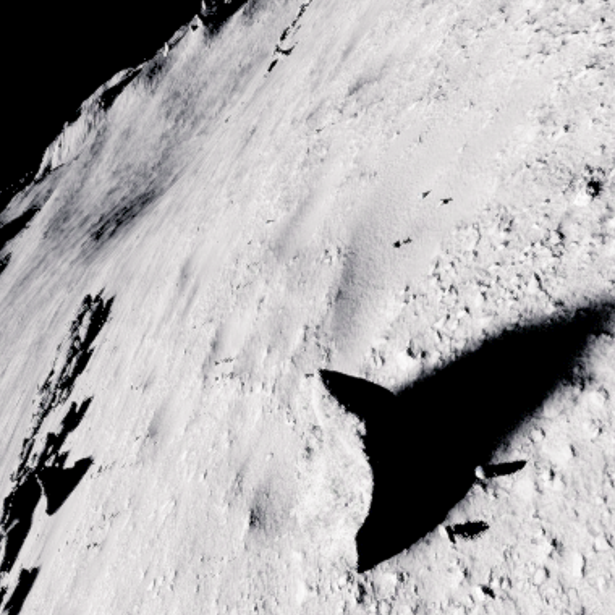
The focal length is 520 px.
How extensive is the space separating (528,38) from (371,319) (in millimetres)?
1823

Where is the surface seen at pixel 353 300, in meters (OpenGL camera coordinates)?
(0.24, 0.03, -3.09)

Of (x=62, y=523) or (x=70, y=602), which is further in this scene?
(x=62, y=523)

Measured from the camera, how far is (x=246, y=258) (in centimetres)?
555

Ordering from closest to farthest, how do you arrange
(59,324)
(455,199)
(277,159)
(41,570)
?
(455,199) → (41,570) → (277,159) → (59,324)

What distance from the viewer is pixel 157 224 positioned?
17.6 m

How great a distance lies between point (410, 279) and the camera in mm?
2727

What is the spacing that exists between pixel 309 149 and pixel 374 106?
4.10ft

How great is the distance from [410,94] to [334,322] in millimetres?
2145

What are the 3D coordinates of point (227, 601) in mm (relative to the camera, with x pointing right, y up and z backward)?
(-406, -1457, -2459)

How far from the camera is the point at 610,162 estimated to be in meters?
2.08

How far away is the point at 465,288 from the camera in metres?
2.34

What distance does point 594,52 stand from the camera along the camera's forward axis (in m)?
2.55

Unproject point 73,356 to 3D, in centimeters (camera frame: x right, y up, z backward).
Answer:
(-705, -149, -1459)

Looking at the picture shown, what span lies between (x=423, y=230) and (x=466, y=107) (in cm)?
91

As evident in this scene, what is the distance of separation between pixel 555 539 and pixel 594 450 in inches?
10.4

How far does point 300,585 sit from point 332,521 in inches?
14.5

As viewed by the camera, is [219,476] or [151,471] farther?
[151,471]

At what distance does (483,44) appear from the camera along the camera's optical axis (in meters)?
3.66

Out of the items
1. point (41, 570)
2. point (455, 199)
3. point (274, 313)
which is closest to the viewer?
point (455, 199)

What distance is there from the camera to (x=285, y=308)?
3.88m

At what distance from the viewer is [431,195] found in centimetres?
302

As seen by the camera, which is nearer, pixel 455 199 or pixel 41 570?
pixel 455 199
